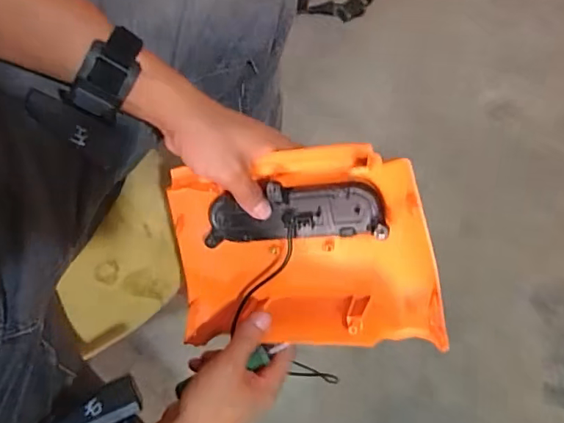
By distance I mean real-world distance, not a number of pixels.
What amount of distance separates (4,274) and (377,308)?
0.318 m

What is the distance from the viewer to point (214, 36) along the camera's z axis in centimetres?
43.8

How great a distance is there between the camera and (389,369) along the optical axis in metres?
0.851

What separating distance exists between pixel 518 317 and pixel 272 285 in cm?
56.9

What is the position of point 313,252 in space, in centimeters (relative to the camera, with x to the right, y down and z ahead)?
(3.0, 3.9, 46.1)

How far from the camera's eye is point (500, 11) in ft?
3.490

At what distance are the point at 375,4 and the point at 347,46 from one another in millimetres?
108

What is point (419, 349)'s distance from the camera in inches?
33.73

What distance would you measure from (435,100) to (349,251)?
0.653 metres

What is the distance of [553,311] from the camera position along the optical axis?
2.808ft

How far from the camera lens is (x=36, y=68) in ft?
1.255

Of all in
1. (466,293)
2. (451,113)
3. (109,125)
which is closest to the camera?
(109,125)

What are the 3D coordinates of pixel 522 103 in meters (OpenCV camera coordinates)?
(0.474, -0.210, 0.996)

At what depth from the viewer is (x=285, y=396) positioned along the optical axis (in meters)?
0.853

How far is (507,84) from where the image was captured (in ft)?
3.312

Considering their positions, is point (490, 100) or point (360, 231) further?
point (490, 100)

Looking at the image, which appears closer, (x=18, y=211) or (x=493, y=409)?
(x=18, y=211)

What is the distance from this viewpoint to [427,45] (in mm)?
1037

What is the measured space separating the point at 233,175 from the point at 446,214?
631mm

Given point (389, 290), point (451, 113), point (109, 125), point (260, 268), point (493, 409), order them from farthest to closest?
point (451, 113), point (493, 409), point (260, 268), point (389, 290), point (109, 125)

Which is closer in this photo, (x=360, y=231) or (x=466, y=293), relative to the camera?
(x=360, y=231)

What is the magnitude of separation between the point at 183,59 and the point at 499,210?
69.3 centimetres

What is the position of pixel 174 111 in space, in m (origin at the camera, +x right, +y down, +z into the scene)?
(-0.080, -0.074, 0.389)
